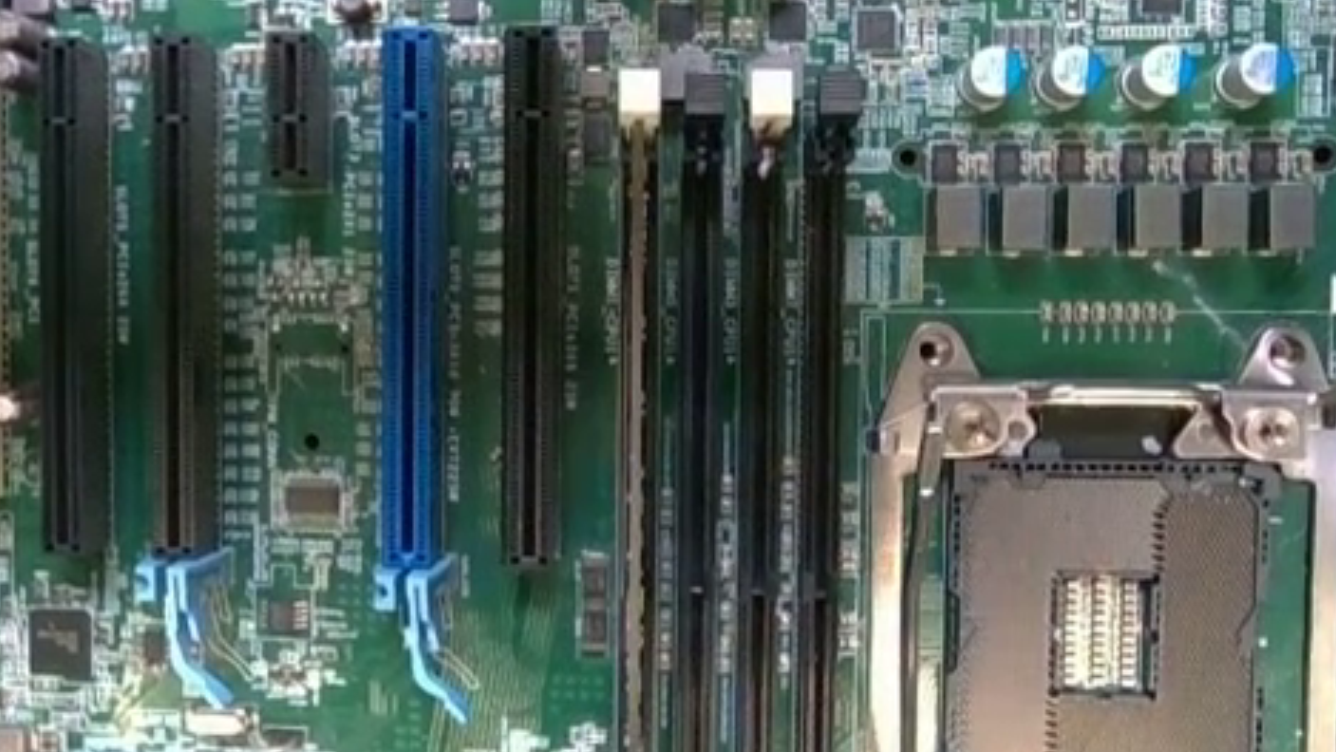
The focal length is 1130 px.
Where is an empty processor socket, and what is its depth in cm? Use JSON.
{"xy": [1100, 625], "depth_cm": 18.7}
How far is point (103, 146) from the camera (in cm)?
19.9
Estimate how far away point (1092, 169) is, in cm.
18.6
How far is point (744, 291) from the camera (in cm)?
18.9
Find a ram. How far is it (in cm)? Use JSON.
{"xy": [642, 428], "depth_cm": 19.2}
